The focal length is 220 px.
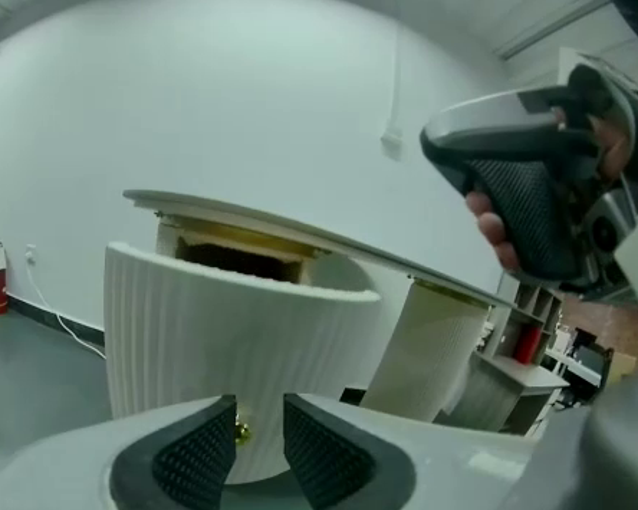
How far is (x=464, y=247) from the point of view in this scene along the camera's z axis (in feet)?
3.771

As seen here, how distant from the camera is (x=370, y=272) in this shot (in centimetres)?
101.5

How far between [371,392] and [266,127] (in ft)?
3.783

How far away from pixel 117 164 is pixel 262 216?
3.179ft

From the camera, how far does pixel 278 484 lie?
17.93 inches

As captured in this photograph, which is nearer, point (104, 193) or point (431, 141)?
point (431, 141)

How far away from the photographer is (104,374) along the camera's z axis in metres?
0.544

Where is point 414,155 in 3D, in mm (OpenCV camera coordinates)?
(466, -477, 1027)

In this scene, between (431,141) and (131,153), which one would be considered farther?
(131,153)

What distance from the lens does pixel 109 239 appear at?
700 mm

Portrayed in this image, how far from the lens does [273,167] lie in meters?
0.872

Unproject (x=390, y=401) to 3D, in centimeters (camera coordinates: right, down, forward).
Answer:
(28.1, 51.1, 68.1)

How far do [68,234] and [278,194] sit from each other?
3.461 feet

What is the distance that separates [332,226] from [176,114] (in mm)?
844

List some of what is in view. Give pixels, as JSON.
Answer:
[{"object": "tiny gold knob", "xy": [240, 428]}]

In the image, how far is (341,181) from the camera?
94.6cm

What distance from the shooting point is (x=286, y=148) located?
88.0 cm

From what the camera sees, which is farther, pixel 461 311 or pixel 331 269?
pixel 331 269
